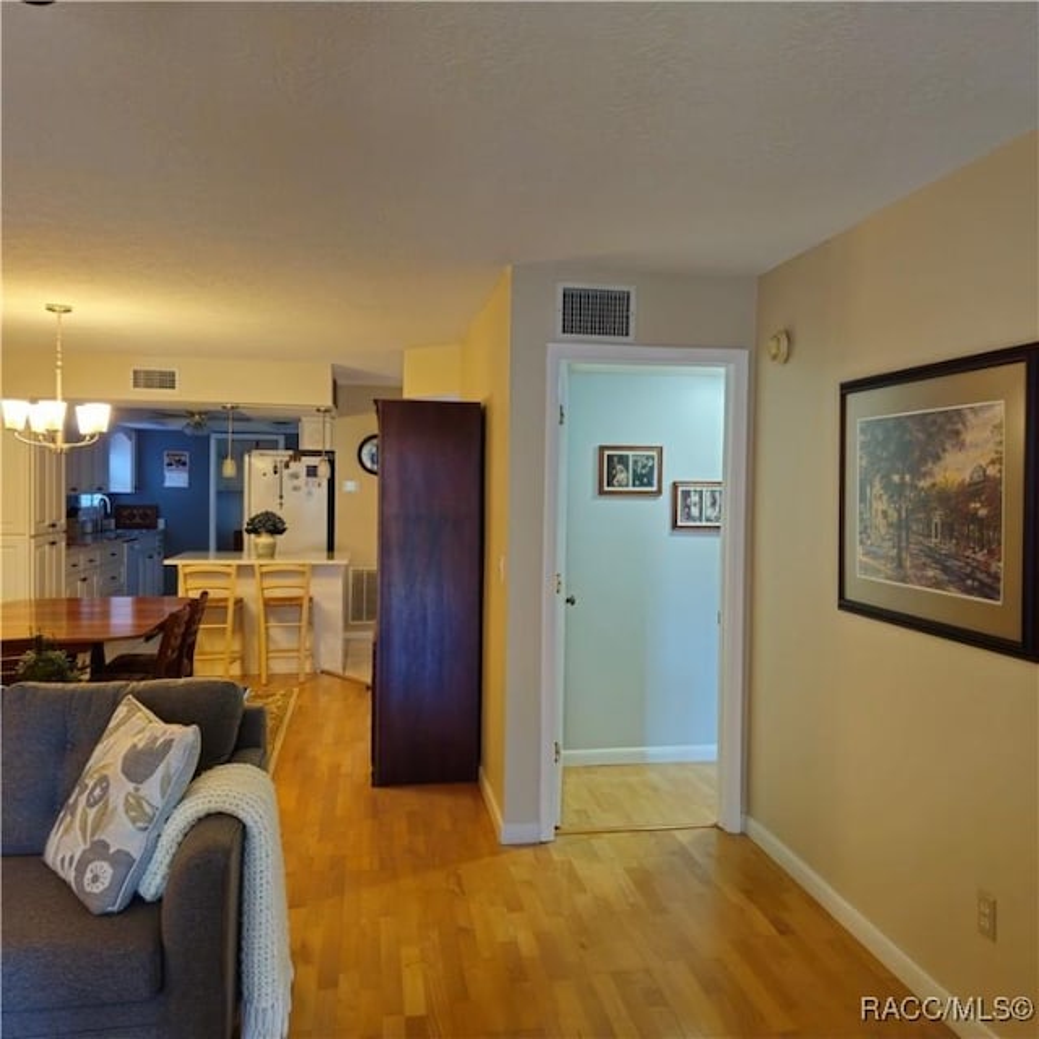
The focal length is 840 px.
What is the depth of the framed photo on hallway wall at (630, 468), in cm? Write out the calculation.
Endpoints: (597, 470), (662, 470)
True size ~ 34.6 cm
Size in the image = 662 - 597 = 65 px
Distance = focal length * true size / size in the image = 840 * 34.6 / 65 = 447.1 cm
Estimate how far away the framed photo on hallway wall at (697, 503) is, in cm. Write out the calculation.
Endpoints: (671, 506), (723, 506)
True size ~ 27.9 cm
Size in the image = 723 - 671 = 52 px
Distance = focal length * true size / size in the image = 840 * 27.9 / 52 = 450.7 cm
